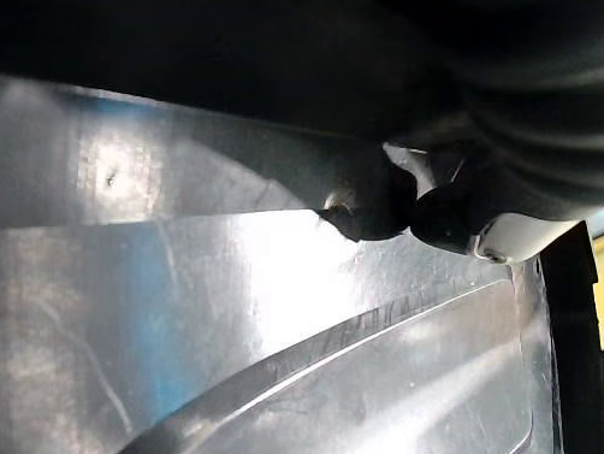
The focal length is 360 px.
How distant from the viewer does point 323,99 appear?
74 millimetres

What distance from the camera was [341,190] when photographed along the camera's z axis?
0.089 metres

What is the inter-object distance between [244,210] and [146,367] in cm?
3.4

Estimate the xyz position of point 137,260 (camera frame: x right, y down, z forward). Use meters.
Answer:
(-0.027, 0.006, 0.062)

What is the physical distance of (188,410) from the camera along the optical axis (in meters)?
0.063

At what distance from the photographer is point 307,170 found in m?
0.084

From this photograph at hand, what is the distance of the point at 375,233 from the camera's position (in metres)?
0.097

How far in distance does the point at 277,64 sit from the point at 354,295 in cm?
5.5

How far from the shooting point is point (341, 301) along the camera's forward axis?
8.8cm

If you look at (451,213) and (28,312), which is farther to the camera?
(451,213)

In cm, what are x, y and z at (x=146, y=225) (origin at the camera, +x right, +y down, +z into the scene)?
(-2.6, 0.0, 6.3)

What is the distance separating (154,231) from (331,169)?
4.3cm

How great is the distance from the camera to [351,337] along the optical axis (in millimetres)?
89

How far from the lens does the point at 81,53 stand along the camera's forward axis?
2.13 inches

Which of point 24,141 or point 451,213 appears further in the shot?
point 451,213

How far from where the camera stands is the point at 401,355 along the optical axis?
0.101 m

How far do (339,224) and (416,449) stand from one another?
73mm

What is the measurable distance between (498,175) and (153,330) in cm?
6.9

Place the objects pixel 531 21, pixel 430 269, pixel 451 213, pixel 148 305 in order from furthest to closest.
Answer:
pixel 430 269, pixel 451 213, pixel 148 305, pixel 531 21

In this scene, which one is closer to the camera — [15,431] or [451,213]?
[15,431]

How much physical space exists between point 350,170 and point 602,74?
5.6 cm

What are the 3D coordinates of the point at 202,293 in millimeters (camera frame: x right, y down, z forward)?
(-19, 13, 68)

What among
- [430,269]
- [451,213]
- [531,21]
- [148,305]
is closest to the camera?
[531,21]
